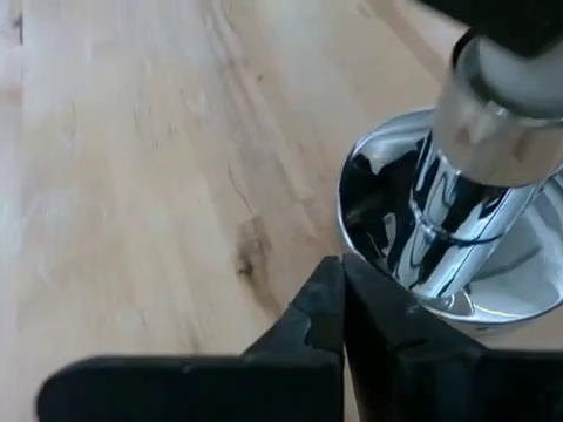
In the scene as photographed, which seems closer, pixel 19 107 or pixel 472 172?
pixel 472 172

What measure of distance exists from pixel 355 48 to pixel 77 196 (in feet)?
0.546

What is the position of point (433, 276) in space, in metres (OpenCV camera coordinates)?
(0.054, 0.023, 0.132)

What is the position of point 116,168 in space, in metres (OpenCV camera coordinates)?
(-0.080, -0.021, 0.195)

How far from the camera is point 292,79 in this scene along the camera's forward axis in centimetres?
21.2

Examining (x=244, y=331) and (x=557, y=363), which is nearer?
(x=557, y=363)

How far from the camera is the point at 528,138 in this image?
3.35 inches

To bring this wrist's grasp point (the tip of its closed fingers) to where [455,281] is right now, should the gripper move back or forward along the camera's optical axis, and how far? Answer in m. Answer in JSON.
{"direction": "forward", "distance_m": 0.024}

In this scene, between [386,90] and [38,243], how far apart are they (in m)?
0.182

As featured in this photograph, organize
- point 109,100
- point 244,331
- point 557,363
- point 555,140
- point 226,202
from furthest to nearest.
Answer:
point 109,100, point 226,202, point 244,331, point 555,140, point 557,363

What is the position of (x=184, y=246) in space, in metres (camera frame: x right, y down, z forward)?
(-0.041, 0.015, 0.167)

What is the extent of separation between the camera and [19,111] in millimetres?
226

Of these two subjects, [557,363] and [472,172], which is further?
[472,172]

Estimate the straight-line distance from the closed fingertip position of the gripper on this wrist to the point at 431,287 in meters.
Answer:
0.044

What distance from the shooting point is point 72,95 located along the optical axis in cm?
22.8

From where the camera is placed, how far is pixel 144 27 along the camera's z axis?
10.01 inches

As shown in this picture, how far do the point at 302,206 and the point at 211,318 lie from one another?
59 millimetres

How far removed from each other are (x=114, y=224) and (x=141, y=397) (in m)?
0.154

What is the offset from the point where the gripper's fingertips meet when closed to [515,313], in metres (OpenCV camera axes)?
(0.061, 0.016, 0.016)

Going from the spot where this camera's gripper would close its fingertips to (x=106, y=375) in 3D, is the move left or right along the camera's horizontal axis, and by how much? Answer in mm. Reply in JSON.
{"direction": "left", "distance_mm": 35}

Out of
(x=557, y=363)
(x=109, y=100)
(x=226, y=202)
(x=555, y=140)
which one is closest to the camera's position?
(x=557, y=363)

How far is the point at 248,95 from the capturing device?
210 mm

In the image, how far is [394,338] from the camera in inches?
2.45

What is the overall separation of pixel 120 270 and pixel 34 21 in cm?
21.4

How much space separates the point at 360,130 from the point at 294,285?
3.32 inches

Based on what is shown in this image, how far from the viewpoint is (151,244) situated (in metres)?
0.170

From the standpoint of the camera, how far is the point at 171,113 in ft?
0.691
